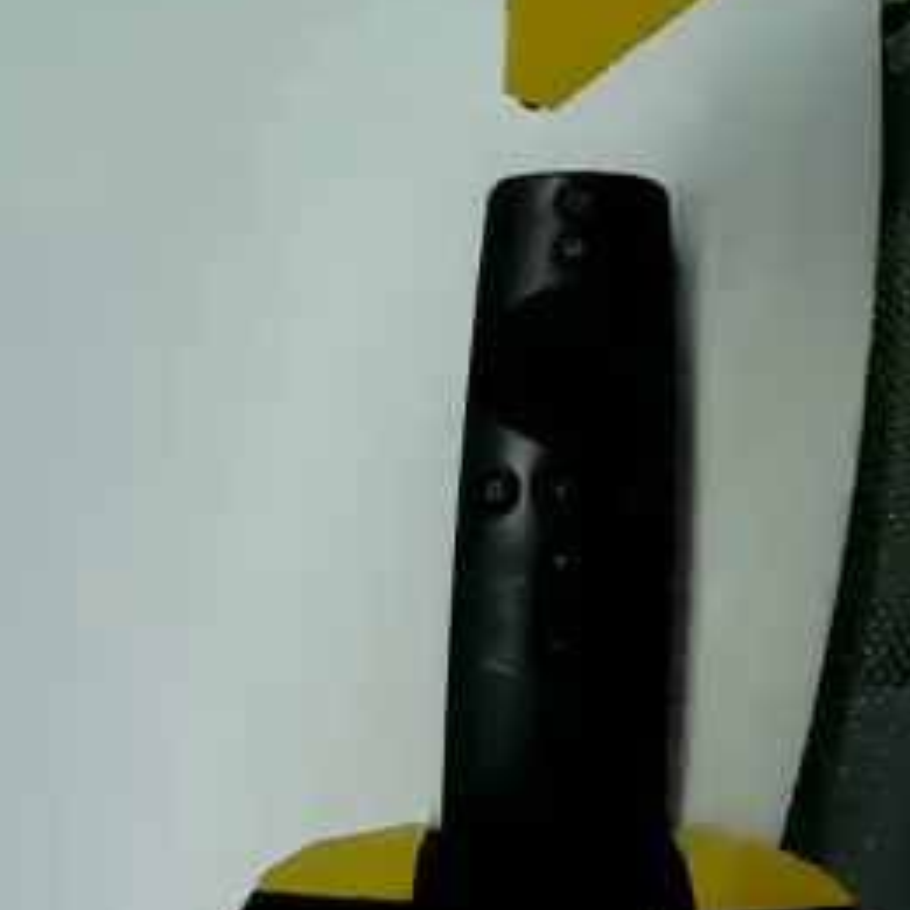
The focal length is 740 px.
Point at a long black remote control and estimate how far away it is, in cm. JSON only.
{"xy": [551, 848], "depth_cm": 10.3}
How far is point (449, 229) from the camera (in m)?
0.160
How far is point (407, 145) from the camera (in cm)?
16.8
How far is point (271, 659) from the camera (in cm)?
13.6
